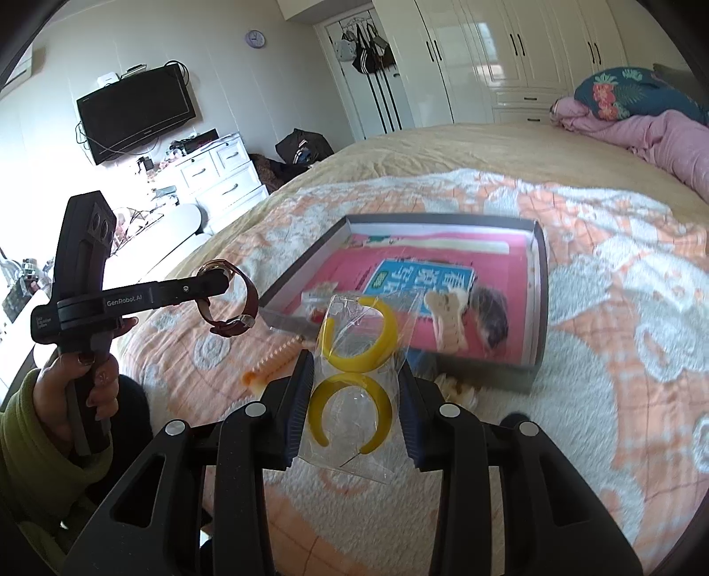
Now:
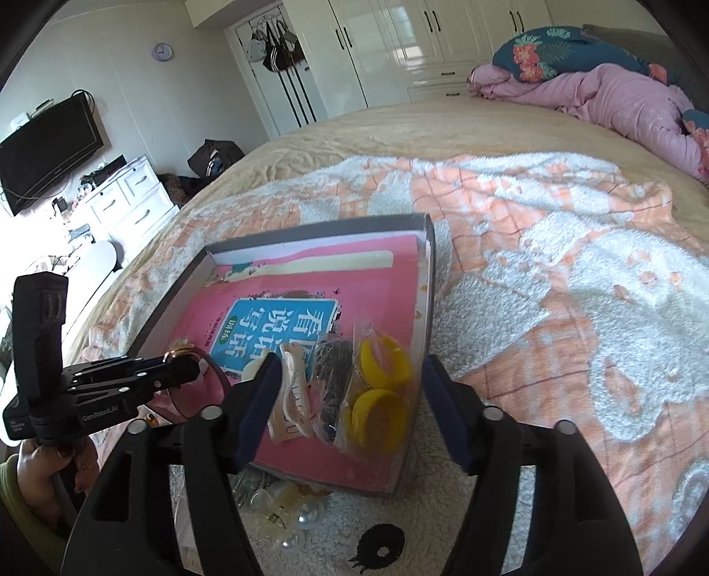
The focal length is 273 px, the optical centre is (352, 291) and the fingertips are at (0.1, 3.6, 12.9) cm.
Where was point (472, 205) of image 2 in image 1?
[562, 221]
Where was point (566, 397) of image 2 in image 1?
[621, 341]
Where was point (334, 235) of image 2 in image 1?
[465, 225]
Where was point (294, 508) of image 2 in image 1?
[464, 390]
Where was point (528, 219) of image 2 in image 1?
[600, 237]
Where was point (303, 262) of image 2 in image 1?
[440, 241]
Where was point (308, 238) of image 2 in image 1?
[443, 224]
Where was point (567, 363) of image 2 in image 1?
[622, 324]
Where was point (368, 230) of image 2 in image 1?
[491, 225]
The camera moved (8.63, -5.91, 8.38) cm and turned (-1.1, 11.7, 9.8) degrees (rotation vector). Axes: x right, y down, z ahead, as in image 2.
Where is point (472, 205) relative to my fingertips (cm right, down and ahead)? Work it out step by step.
In image 1: (562, 221)
Lens distortion: too large to triangulate
Depth by eye: about 27.1 cm
Right of the camera: about 13.3 cm
Down from the camera: about -9.6 cm
Offset = (right, down, depth) - fingertips = (13.3, -9.6, 27.1) - (0.1, 3.6, 12.9) = (13.2, -13.2, 14.2) cm
Would closing now pinch that exact spot? no
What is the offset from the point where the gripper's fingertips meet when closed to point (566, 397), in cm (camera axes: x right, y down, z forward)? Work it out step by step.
In image 1: (621, 341)
Lens distortion: too large to triangulate
Depth by eye: about 11.3 cm
Right of the camera: about 12.5 cm
Down from the camera: about 6.2 cm
Offset = (right, down, depth) - fingertips = (12.5, 6.2, 11.3) - (0.1, 3.6, 12.9) = (12.4, 2.6, -1.6) cm
Would closing now pinch that exact spot? no
